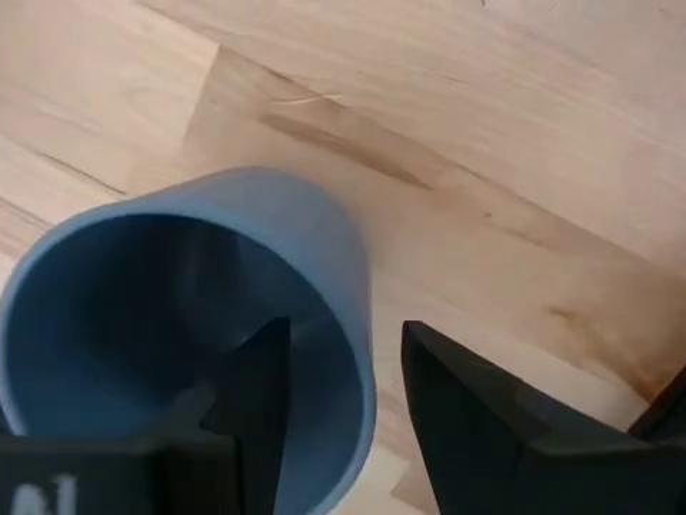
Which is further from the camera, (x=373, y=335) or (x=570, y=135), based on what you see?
(x=373, y=335)

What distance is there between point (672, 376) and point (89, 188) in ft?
0.781

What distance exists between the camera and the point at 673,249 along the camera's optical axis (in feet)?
0.567

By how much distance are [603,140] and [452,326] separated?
84mm

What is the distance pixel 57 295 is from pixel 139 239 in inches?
1.68

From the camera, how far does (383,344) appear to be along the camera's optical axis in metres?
0.189

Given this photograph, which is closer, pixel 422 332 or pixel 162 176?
pixel 422 332

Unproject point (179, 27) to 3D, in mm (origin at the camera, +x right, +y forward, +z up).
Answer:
(-58, 159, 81)

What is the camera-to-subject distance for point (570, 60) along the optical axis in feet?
0.514

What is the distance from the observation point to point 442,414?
83 mm

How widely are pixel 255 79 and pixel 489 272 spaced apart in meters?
0.111

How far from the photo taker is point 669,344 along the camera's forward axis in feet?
0.600

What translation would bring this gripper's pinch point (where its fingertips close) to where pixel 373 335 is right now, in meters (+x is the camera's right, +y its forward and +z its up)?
(0.010, 0.079, -0.013)

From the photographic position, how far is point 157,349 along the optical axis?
0.152 meters

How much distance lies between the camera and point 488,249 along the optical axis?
6.93 inches

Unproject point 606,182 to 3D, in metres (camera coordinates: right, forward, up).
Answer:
(0.091, 0.167, 0.026)

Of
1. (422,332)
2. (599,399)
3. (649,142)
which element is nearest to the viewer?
(422,332)

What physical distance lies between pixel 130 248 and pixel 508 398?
11.9cm

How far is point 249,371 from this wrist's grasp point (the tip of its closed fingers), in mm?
39

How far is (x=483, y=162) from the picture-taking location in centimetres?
16.7

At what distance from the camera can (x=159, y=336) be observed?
15.6 cm

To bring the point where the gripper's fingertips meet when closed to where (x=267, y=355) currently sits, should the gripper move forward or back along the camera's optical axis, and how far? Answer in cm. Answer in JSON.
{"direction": "back", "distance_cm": 2.8}

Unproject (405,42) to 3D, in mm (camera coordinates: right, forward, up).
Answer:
(21, 157, 72)

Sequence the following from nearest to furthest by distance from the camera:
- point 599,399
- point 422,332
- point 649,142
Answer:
point 422,332 → point 649,142 → point 599,399

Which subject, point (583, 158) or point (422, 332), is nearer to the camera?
point (422, 332)

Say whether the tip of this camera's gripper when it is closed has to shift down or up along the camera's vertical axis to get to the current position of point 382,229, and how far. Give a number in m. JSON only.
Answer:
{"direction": "up", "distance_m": 0.029}
